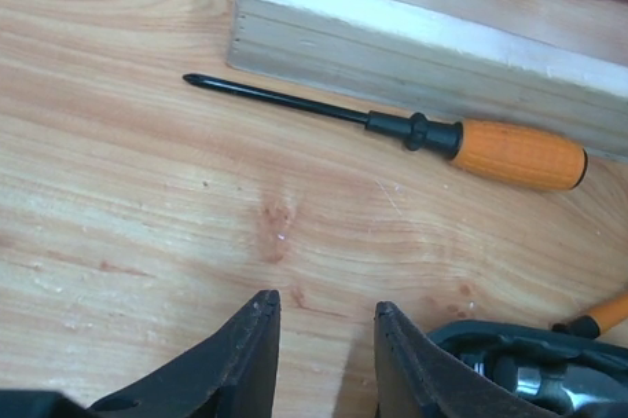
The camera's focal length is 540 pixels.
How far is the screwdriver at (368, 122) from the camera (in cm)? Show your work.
Physical span ~ 18.0 cm
Edges: (197, 86), (586, 169)
Apparent span = sqrt((586 - 197)**2 + (169 - 86)**2) = 398 px
Distance from the camera = focal length * physical span / apparent span = 540 * 18.0 / 398 = 24.4 cm
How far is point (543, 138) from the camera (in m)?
0.24
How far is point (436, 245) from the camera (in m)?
0.25
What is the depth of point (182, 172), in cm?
22.0
